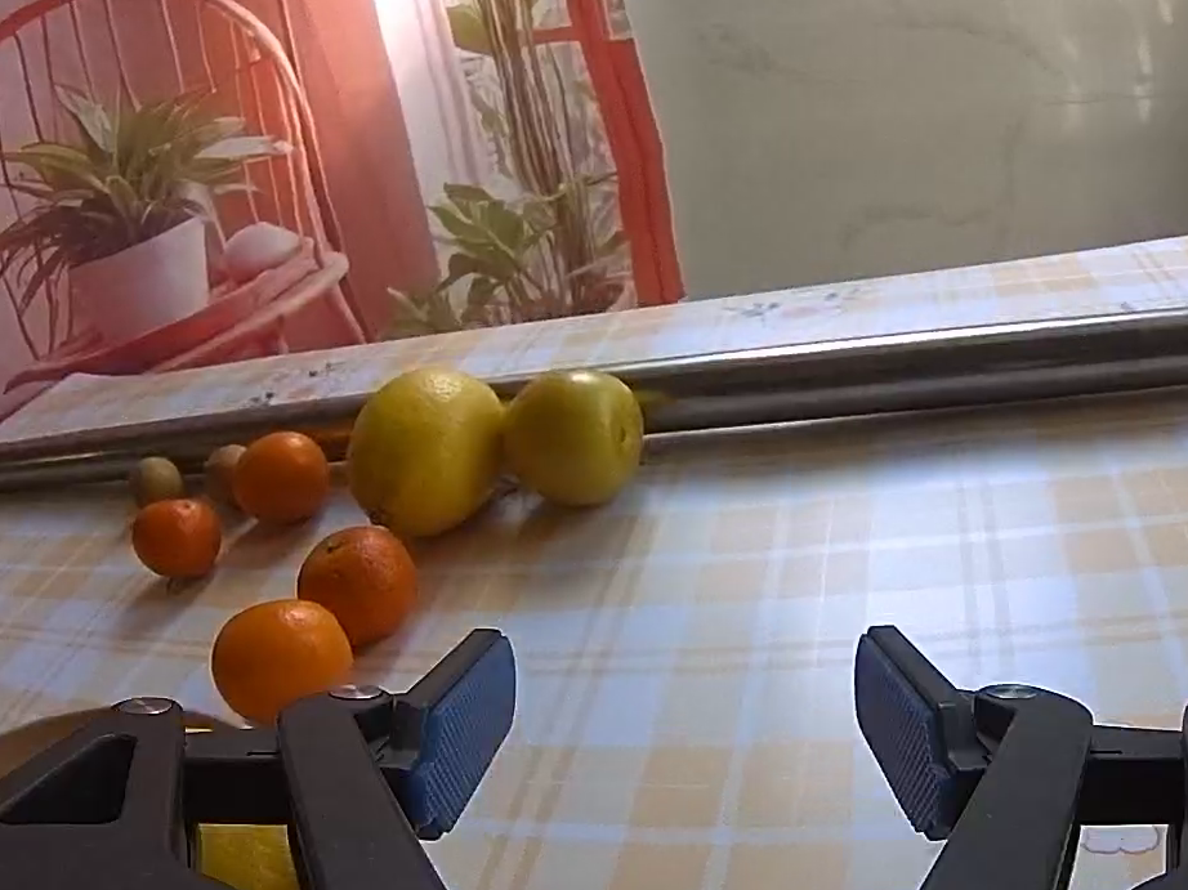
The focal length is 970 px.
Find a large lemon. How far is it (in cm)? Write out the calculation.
Location: (424, 442)
Edges: (418, 538), (430, 367)
Apparent size = √((430 - 418)² + (538 - 367)²) = 171 px
Physical size ≈ 5.8 cm
Depth = focal length × physical size / apparent size = 970 × 5.8 / 171 = 32.9 cm
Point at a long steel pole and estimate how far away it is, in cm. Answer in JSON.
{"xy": [1040, 361], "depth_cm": 31.4}
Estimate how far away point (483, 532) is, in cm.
32.6
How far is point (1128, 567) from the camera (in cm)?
23.9
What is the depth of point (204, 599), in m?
0.320
